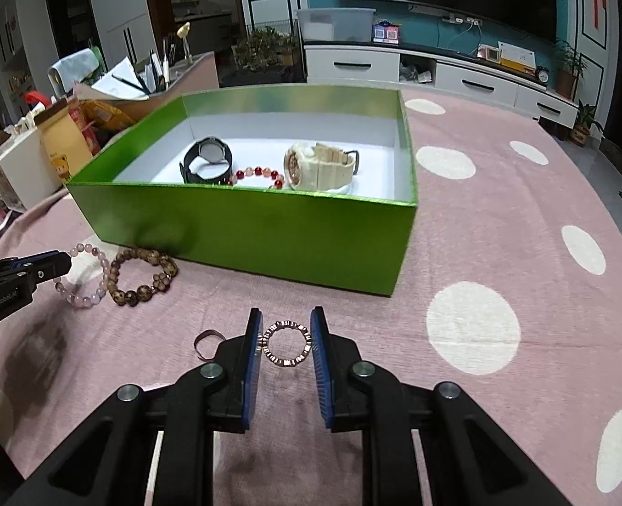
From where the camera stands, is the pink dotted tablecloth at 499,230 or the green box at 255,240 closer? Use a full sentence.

The pink dotted tablecloth at 499,230 and the green box at 255,240 differ in depth, and the closer of them is the green box.

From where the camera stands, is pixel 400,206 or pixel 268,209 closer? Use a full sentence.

Pixel 400,206 and pixel 268,209 differ in depth, and the closer of them is pixel 400,206.

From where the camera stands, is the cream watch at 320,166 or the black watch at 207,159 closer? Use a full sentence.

The cream watch at 320,166 and the black watch at 207,159 differ in depth, and the closer of them is the cream watch.

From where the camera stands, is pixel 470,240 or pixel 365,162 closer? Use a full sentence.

Pixel 470,240 and pixel 365,162 differ in depth, and the closer of them is pixel 470,240.

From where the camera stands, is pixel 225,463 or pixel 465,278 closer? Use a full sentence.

Pixel 225,463 and pixel 465,278 differ in depth, and the closer of them is pixel 225,463.

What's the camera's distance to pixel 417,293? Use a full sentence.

From the lens, pixel 417,293 is about 17.9 cm away.

